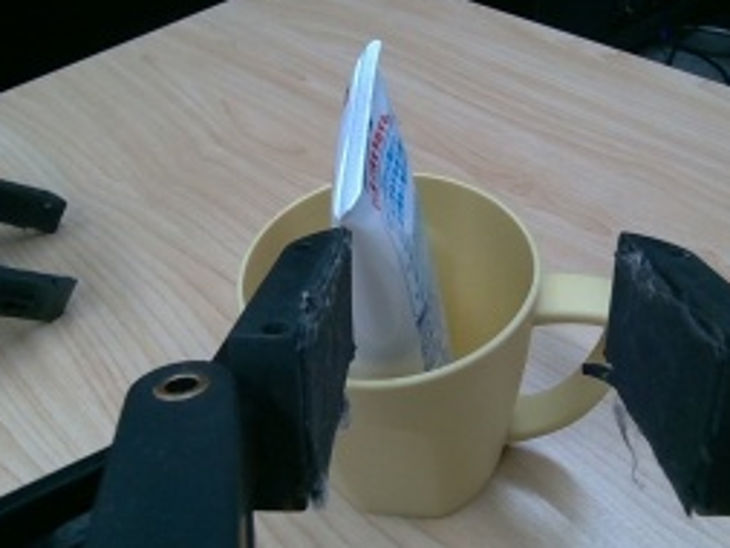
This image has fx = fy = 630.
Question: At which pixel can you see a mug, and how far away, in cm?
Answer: (428,445), 18.2cm

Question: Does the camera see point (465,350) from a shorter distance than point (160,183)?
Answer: yes

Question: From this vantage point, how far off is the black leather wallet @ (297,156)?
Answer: black leather wallet not visible

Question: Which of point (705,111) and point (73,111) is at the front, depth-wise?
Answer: point (705,111)

